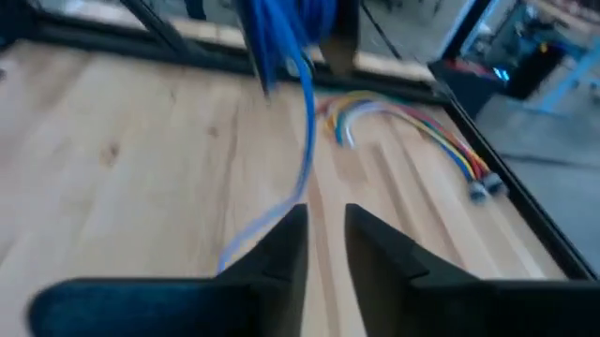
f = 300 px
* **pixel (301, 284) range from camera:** 0.07 metres
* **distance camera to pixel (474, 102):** 2.16 metres
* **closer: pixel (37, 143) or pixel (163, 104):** pixel (37, 143)
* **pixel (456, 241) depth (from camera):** 0.36 metres
